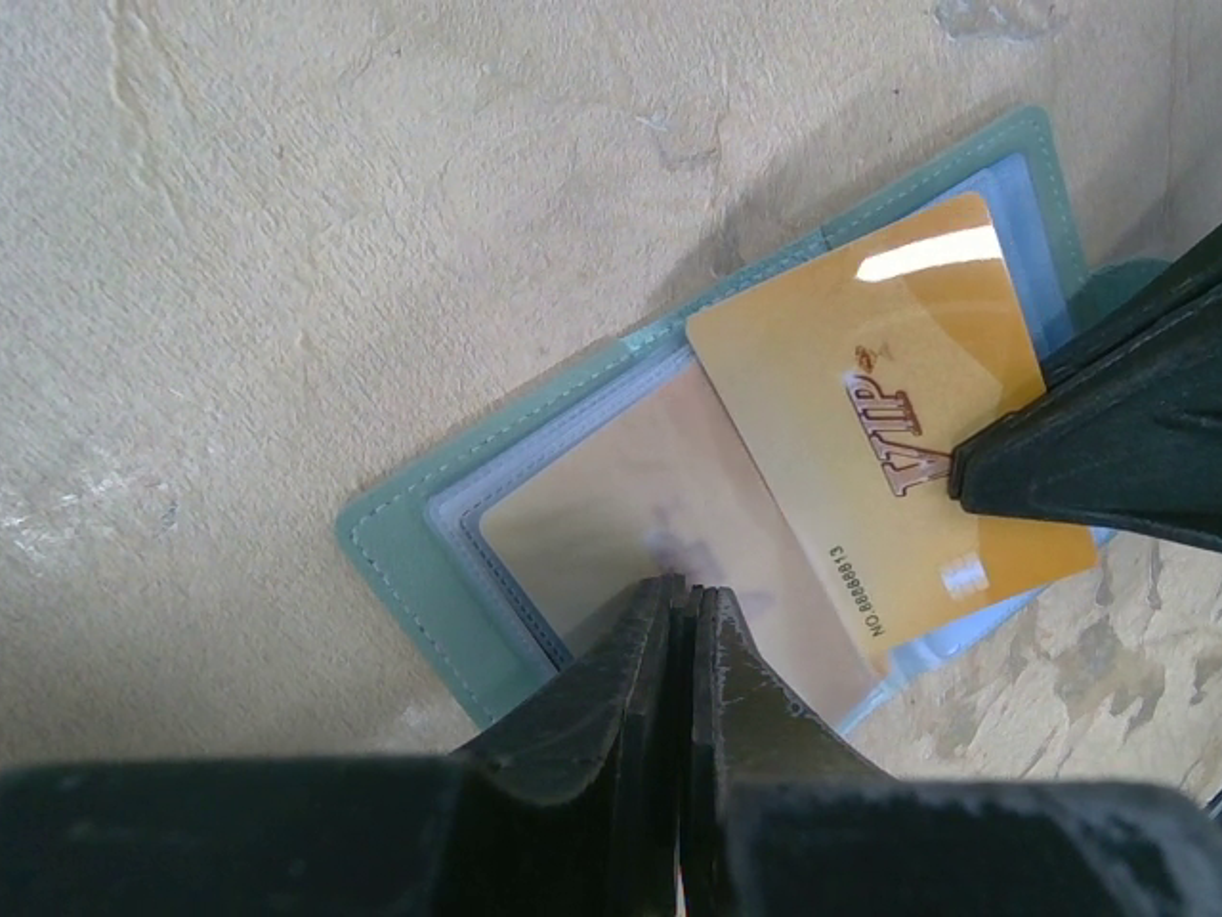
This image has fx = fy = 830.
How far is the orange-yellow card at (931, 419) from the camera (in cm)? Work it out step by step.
Real size ≈ 5.4 cm
Endpoints: (771, 487), (1040, 374)
Apparent size = √((1040 − 771)² + (487 − 374)²) = 292 px
Depth = focal length × real size ÷ apparent size = 830 × 5.4 ÷ 292 = 15.3 cm
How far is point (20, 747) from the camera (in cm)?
12.4
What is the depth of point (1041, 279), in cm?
18.4
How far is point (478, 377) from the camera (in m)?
0.141
